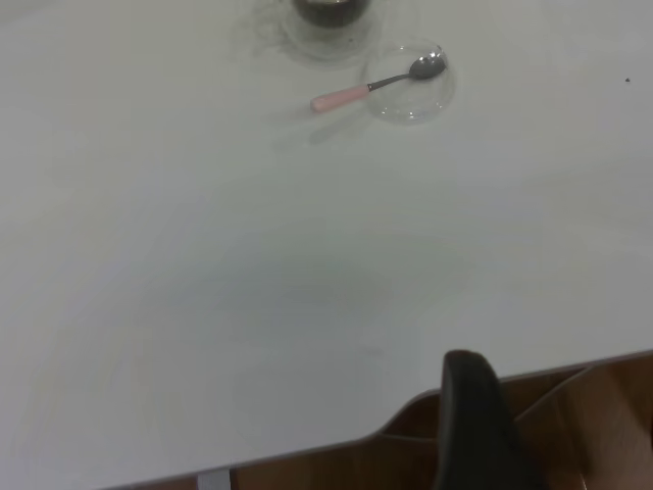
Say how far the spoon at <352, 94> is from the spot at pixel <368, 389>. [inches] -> 10.5 inches
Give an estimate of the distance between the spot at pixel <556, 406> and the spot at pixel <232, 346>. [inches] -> 38.4 inches
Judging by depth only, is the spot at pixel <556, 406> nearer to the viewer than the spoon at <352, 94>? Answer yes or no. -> no
